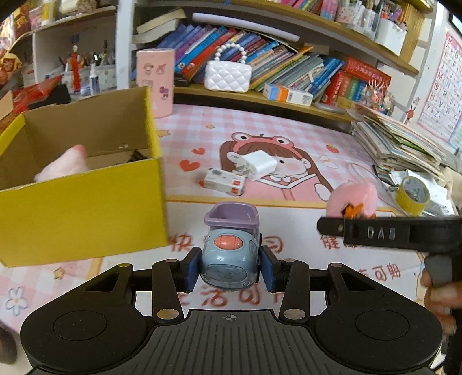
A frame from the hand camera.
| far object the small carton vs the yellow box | The small carton. |
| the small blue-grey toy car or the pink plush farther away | The pink plush. |
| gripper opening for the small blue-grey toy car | 3 centimeters. |
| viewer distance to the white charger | 33 centimeters. |
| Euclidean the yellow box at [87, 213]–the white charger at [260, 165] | 25 centimeters. |
